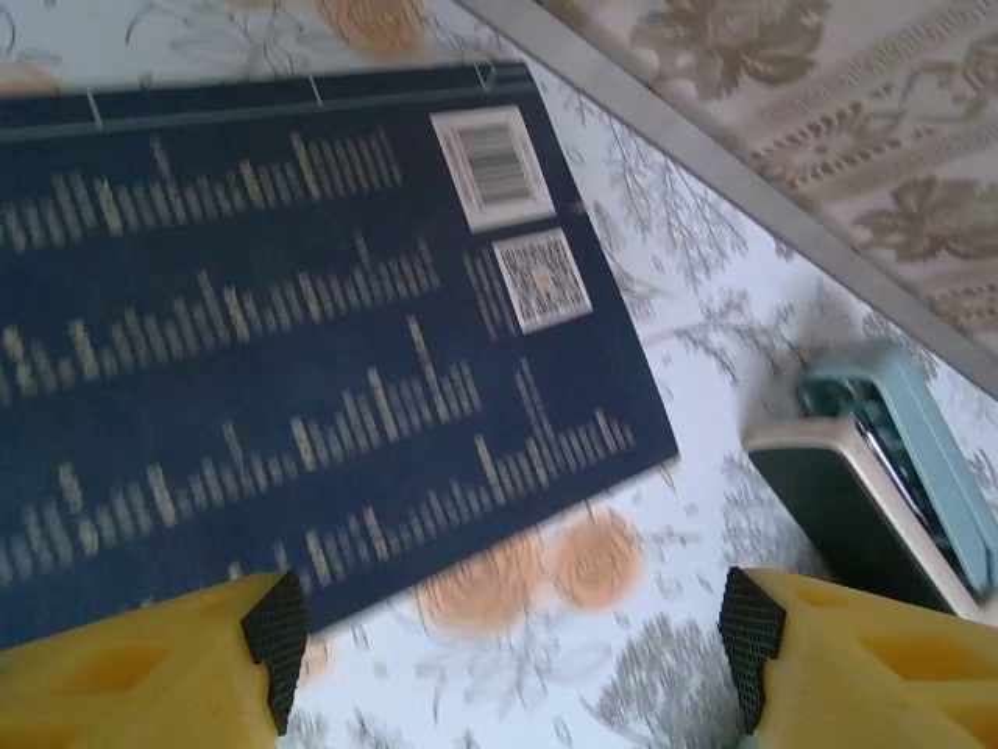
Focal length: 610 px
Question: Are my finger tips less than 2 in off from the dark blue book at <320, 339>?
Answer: No

